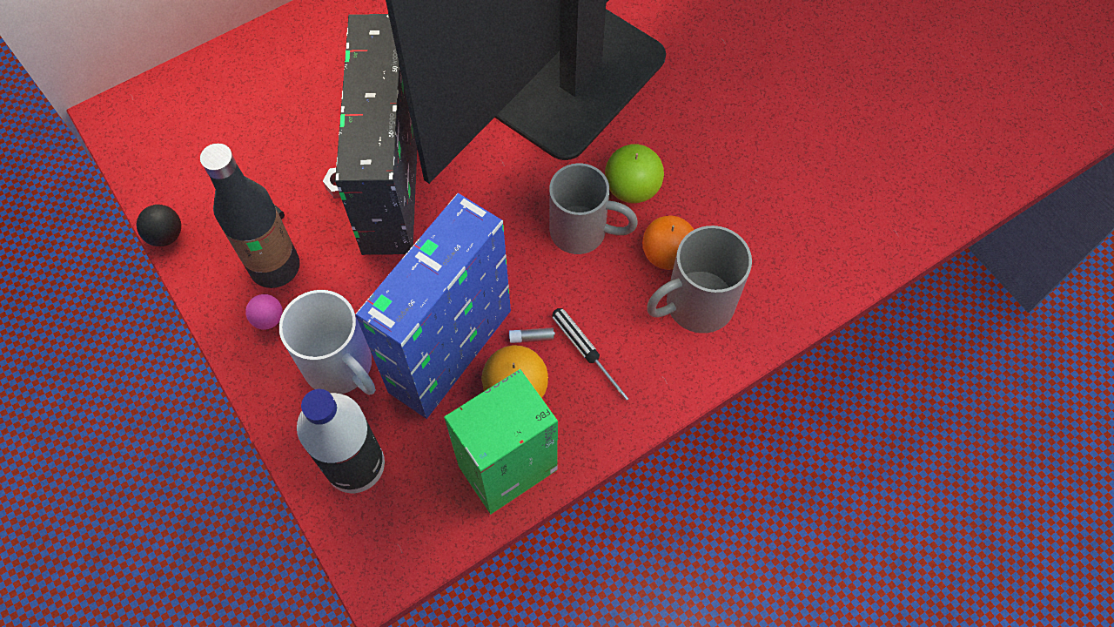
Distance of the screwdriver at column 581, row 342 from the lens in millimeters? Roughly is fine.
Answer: 1158 mm
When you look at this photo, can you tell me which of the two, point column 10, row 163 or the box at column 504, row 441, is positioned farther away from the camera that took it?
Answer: point column 10, row 163
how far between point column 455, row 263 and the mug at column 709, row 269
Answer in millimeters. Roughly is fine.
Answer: 352 mm
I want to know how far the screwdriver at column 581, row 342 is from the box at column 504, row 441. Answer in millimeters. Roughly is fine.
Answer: 235 mm
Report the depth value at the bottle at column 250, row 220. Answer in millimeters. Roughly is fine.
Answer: 1072 mm
